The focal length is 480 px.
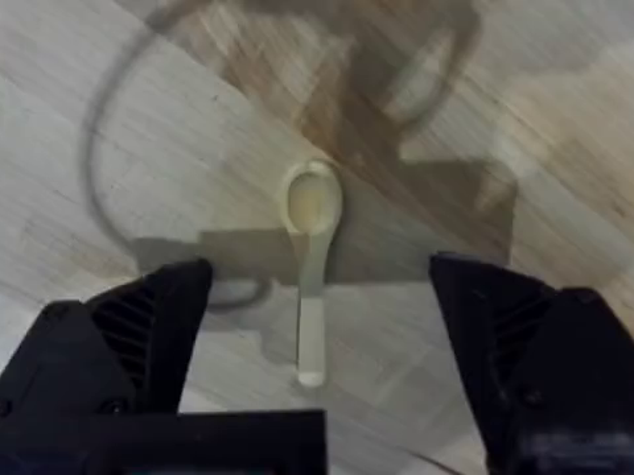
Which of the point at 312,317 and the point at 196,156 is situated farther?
the point at 312,317

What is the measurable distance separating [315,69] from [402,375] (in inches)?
5.83

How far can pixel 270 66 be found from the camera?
17.3cm

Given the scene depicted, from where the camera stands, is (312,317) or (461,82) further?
(312,317)

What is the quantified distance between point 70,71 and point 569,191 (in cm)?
19.6

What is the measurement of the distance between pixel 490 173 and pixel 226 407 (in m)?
0.168

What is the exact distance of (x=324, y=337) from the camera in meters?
0.219

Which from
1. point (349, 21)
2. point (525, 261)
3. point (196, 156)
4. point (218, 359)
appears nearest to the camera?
point (349, 21)

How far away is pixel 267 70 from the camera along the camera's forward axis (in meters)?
0.173

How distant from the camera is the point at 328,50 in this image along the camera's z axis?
6.71 inches

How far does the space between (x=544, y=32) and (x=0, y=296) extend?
246mm

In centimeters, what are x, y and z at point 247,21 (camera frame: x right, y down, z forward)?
(-2.4, -7.5, 16.6)

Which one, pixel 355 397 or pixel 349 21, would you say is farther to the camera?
pixel 355 397

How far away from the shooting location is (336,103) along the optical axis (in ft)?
0.585

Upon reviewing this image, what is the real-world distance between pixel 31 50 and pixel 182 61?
0.176ft

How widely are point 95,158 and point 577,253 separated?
20.2 centimetres

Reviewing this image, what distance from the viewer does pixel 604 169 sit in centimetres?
19.0

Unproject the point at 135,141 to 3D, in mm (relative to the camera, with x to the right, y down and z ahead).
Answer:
(-70, -37, 185)

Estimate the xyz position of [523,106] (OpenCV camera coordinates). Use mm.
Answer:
(77, -49, 179)

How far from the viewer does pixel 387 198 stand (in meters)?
0.195

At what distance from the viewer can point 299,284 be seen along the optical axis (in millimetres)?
210

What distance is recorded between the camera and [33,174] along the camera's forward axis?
0.625 feet

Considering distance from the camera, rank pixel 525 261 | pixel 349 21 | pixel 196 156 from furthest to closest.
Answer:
pixel 525 261, pixel 196 156, pixel 349 21
